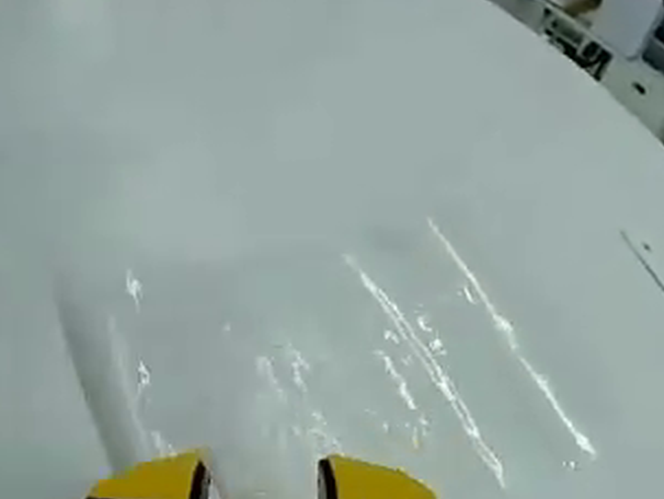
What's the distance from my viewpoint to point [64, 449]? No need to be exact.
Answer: 12 cm
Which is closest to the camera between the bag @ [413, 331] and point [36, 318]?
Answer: point [36, 318]
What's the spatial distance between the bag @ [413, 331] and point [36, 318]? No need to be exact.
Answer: 17 cm
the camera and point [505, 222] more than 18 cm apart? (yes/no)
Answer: yes
